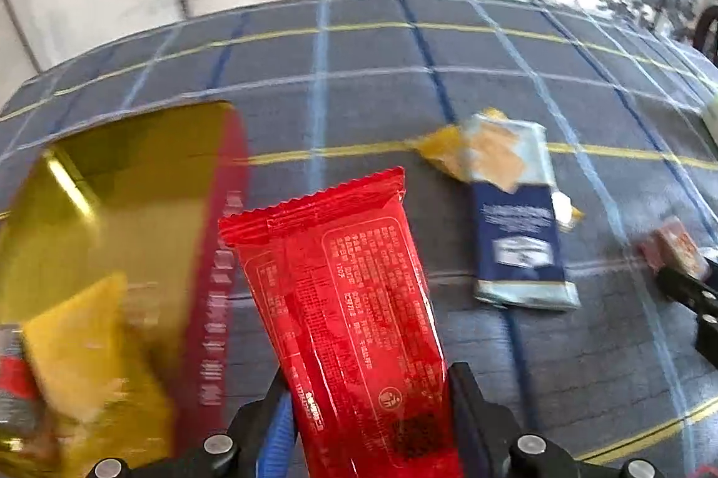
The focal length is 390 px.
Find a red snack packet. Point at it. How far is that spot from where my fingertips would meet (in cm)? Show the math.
Where the fingertips would meet: pixel (375, 373), depth ≈ 13.1 cm
Red snack packet: pixel (354, 341), depth ≈ 10.4 cm
Ahead = object depth − fingertip depth = 10.4 − 13.1 = -2.7 cm
Right of the fingertips ≈ -0.6 cm
Down from the fingertips ≈ -1.6 cm
Straight-line distance = √(ahead² + right² + down²) = √((-2.7)² + (-0.6)² + (-1.6)²) = 3.2 cm
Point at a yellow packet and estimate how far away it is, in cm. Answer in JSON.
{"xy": [78, 347], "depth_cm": 14.0}
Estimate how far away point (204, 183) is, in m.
0.245
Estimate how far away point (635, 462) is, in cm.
6.4
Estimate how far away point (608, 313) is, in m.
0.198
